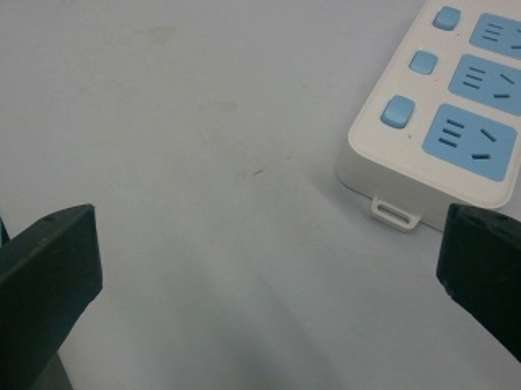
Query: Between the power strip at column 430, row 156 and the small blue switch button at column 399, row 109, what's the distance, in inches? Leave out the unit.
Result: 1.1
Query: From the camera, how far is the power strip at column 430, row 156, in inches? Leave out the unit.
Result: 6.0
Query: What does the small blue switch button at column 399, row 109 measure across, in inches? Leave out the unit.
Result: 0.5
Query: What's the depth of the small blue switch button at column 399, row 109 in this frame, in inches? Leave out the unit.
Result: 6.4
